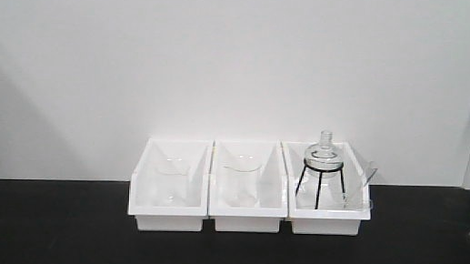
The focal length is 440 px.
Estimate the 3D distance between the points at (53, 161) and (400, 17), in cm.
87.1
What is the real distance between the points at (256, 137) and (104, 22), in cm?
42.3
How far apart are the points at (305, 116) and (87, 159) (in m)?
0.539
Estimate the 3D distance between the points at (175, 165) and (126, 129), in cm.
14.3
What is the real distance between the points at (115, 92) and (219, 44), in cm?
26.2
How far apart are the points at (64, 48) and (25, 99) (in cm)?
16.2
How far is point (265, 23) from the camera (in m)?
0.950
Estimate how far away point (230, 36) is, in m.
0.965
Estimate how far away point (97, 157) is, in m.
1.087
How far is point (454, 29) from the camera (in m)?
0.944
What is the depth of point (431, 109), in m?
1.019
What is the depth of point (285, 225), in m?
0.896
